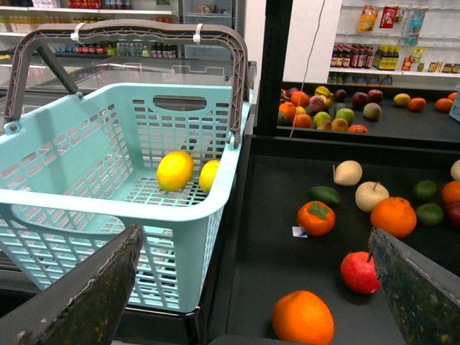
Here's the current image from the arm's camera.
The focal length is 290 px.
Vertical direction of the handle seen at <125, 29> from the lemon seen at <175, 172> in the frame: up
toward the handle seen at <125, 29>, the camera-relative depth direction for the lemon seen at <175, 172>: closer
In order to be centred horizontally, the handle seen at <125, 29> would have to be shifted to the right.
